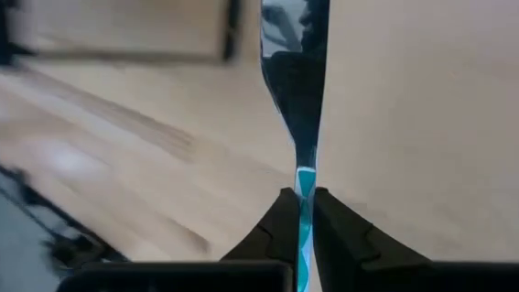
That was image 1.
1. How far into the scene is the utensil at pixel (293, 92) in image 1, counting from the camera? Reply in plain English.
It's about 0.097m away.
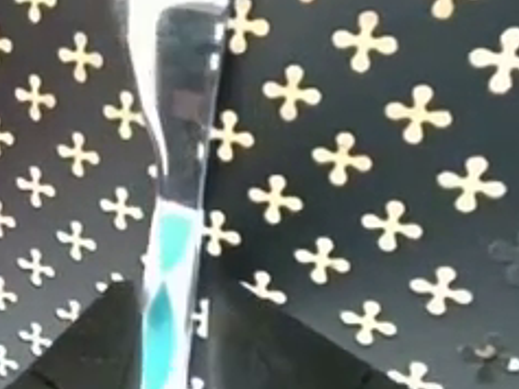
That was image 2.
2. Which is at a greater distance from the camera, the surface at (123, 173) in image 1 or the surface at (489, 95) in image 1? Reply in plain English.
The surface at (123, 173) in image 1 sits farther back.
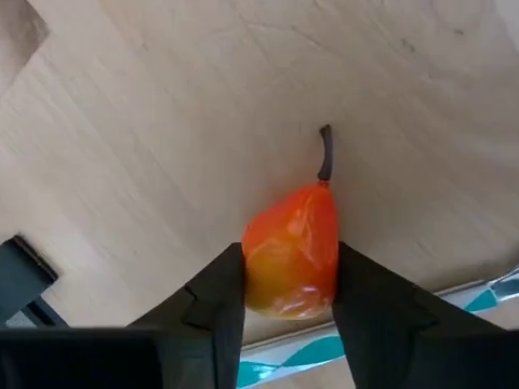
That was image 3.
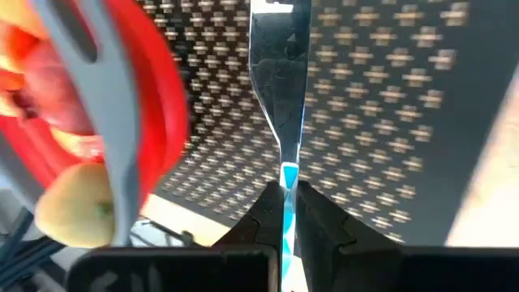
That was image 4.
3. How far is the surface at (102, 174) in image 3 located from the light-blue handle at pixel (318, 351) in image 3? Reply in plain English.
I get 0.095m.
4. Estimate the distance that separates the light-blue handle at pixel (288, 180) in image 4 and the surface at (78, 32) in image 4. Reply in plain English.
Looks like 0.088m.
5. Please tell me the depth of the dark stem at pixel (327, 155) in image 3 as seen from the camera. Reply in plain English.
It's 0.098m away.
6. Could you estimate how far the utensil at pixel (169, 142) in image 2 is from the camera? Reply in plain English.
I'd say 0.102m.
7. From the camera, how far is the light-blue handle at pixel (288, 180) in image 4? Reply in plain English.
It's roughly 0.102m from the lens.
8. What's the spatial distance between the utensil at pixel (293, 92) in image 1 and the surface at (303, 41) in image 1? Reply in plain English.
Roughly 0.016m.
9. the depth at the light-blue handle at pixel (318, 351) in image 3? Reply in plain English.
It's 0.116m away.
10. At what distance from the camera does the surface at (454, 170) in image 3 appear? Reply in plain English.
It's about 0.093m away.
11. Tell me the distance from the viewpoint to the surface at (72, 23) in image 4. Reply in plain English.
Looks like 0.084m.
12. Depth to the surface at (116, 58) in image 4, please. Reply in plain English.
Close to 0.080m.
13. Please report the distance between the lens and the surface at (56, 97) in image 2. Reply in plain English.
Approximately 0.107m.
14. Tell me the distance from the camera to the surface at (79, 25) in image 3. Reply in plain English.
0.100m.
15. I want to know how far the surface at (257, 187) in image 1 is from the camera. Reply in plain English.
Looks like 0.229m.
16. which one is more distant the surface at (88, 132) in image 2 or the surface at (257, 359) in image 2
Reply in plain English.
Looks like the surface at (88, 132) in image 2.
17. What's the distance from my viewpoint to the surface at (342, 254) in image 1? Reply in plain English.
The depth is 0.065m.
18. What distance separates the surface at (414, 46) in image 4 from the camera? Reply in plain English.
Close to 0.105m.
